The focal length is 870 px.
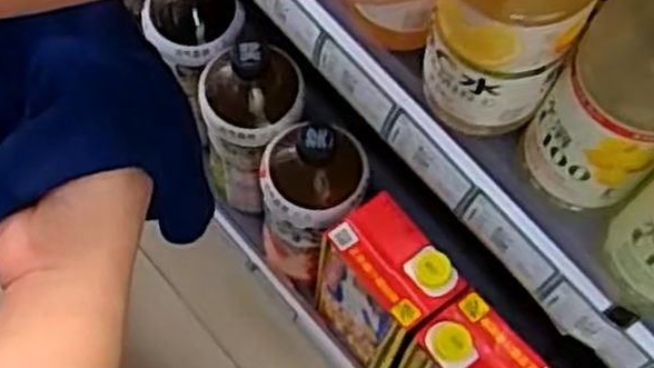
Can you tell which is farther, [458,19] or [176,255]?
[176,255]

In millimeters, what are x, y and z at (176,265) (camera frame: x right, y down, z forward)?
(-162, 87, 927)

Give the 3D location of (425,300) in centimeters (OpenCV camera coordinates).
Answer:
(6.8, 8.1, 60.8)

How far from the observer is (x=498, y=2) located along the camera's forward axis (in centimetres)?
34.6

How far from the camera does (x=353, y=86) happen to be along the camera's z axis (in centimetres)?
52.3

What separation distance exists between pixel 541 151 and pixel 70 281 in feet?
0.787

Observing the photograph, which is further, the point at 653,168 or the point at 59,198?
the point at 653,168

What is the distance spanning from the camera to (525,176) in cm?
48.4

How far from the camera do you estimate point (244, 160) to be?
73.0 centimetres

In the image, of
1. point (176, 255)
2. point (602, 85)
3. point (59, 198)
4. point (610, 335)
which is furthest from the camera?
point (176, 255)

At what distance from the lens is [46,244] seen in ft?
1.155

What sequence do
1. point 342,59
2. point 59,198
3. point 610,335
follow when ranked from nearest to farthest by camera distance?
point 59,198
point 610,335
point 342,59

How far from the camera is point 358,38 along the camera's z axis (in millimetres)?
506

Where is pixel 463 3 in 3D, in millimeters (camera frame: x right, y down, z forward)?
(54, -72, 357)

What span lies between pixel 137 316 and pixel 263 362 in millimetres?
144

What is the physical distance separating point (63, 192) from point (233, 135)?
0.344 m

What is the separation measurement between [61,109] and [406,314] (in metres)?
0.327

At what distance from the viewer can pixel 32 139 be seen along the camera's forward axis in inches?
13.71

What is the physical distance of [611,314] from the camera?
461 millimetres

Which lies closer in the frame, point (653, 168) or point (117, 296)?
point (117, 296)

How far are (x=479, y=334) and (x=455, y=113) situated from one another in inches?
8.24

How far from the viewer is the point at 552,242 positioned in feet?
1.553

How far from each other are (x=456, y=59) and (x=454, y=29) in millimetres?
20
